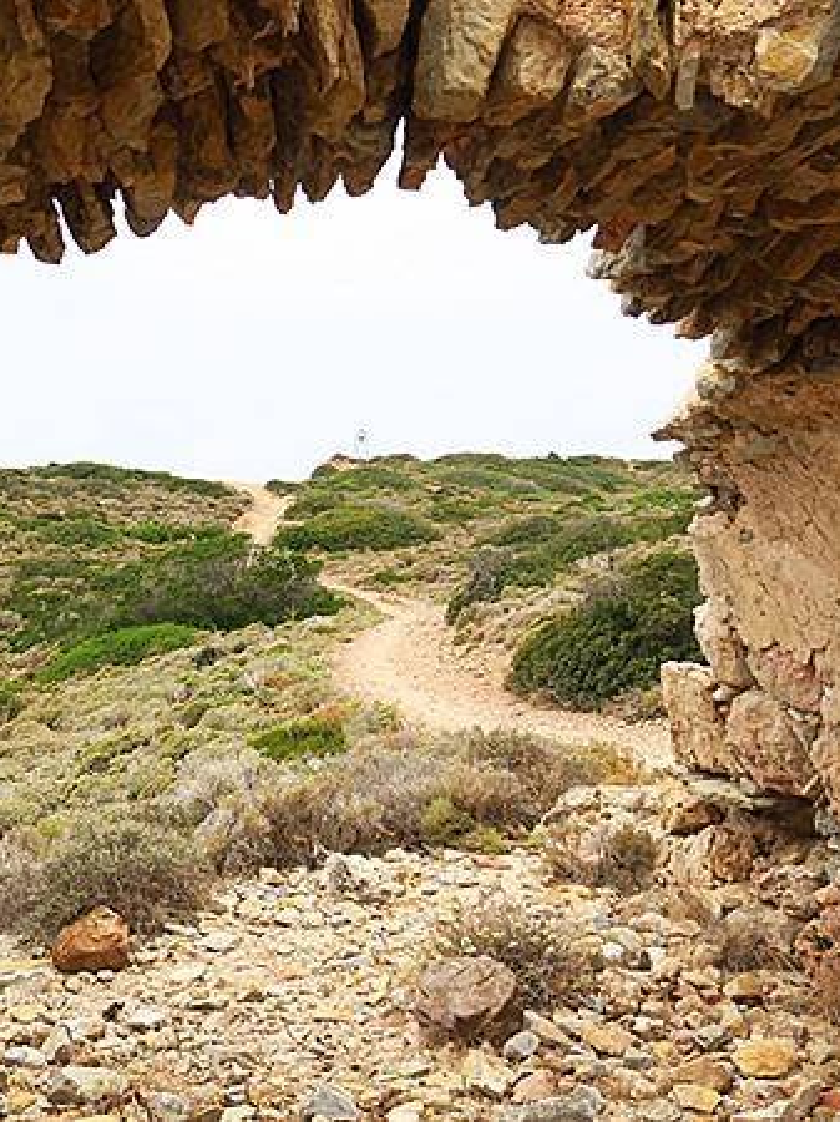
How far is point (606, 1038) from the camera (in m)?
5.828
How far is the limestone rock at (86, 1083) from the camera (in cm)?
558.2
